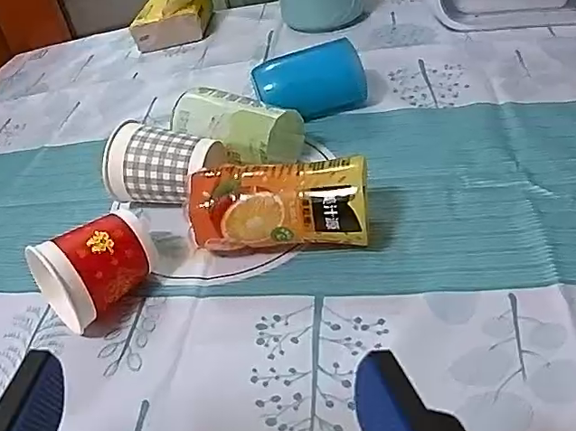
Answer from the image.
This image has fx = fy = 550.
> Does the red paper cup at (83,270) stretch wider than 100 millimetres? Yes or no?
no
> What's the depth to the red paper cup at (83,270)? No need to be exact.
The camera is 373 millimetres from the red paper cup at (83,270).
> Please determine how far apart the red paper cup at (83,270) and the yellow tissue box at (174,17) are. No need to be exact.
Looks like 498 millimetres.
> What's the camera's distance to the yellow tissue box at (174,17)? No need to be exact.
Somewhere near 753 millimetres.
